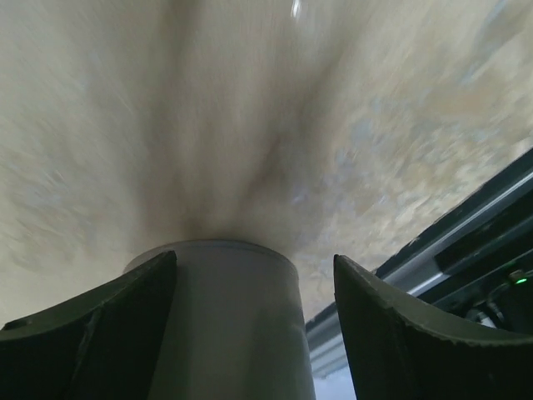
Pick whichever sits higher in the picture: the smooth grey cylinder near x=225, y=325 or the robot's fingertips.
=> the robot's fingertips
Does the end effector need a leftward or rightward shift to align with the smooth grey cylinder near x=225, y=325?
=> left
